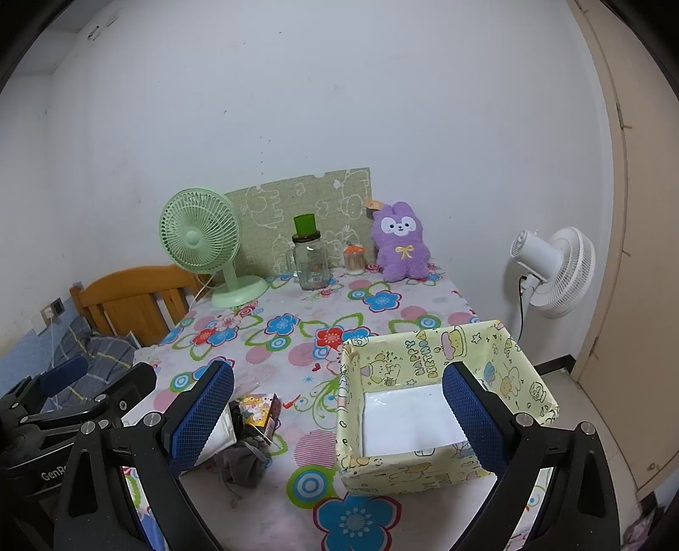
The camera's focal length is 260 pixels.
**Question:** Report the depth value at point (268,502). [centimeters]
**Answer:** Around 20.3 cm.

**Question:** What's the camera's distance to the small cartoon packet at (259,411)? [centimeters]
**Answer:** It's roughly 29.9 cm from the lens.

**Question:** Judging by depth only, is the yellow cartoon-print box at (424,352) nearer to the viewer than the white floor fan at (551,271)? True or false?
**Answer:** True

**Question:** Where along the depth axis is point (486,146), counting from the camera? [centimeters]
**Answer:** 59.9 cm or so.

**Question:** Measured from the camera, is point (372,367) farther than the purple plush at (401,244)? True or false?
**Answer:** False

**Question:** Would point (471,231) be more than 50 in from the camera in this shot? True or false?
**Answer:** False

